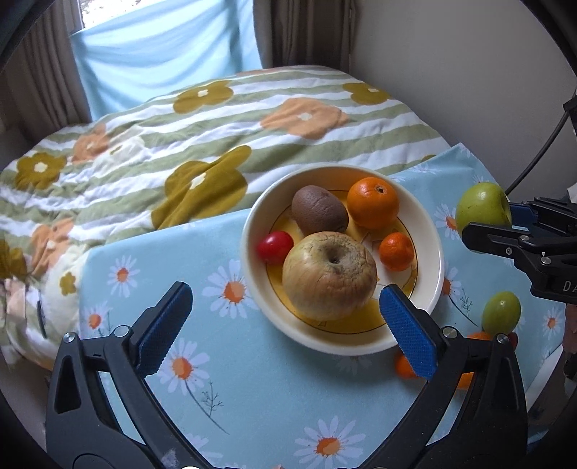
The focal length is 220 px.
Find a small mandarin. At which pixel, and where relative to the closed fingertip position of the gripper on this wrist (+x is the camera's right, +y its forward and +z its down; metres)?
(396, 251), offset (0.100, 0.054, -0.006)

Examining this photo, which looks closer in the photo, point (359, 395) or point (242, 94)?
point (359, 395)

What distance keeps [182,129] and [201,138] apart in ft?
0.371

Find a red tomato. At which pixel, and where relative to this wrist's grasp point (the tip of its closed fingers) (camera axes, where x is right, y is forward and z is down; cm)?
(275, 247), offset (-1.0, 6.5, -1.1)

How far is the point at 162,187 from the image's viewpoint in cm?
53.1

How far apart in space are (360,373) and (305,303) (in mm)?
96

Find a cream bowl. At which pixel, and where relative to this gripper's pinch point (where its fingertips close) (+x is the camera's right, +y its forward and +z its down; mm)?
[431, 231], offset (153, 69, -23)

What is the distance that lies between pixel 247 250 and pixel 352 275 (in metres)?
0.092

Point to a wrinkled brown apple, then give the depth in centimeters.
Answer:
[329, 276], 13.9 centimeters

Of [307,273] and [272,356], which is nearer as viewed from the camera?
[307,273]

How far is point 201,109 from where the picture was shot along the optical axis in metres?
0.723

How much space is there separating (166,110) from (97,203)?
461mm

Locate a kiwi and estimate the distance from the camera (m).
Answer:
[319,209], 0.204 m

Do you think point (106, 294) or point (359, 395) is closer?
point (359, 395)

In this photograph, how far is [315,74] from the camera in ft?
3.004

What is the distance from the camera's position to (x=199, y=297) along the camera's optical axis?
0.198m

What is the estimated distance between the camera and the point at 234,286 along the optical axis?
0.205 metres

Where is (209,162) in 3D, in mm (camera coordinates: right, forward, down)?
(-212, 567, -157)

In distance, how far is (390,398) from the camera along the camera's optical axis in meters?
0.138

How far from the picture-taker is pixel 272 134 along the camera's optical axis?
2.011 ft

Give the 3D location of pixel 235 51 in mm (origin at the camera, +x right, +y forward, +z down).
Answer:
(-314, 1041, -1027)

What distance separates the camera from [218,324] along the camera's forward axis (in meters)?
0.184

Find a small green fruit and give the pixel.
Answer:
(501,312)
